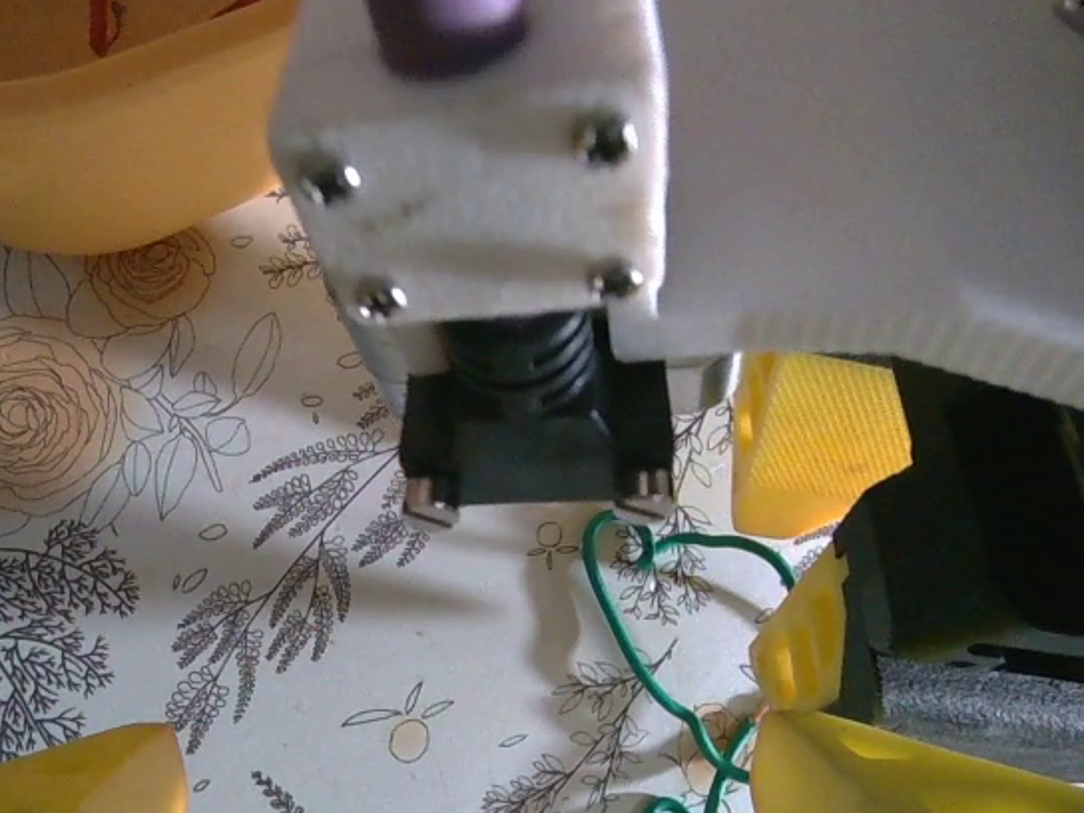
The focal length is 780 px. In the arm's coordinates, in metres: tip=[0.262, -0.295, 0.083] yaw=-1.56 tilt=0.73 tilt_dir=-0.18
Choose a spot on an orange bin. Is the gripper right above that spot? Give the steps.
Orange bin: at (62, 122)
Spot straight below the gripper: (413, 729)
Gap right in the picture ≈ -0.056 m
Gap up in the picture ≈ 0.085 m
Picture right, in the arm's axes = (cos(yaw), sin(yaw)) = (cos(-1.56), sin(-1.56)) = (0.011, -1.000)
Picture up, in the arm's axes = (-sin(yaw), cos(yaw)) = (1.000, 0.011)
Move = gap right × picture right + gap up × picture up = -0.056 × (0.011, -1.000) + 0.085 × (1.000, 0.011) = (0.084, 0.057) m
Goal = tip + move = (0.262, -0.295) + (0.084, 0.057) = (0.346, -0.238) m
Distance to move = √(0.084² + 0.057²) = 0.102 m
Lined up (within 0.02 m)? 0.102 ≥ 0.02, so no
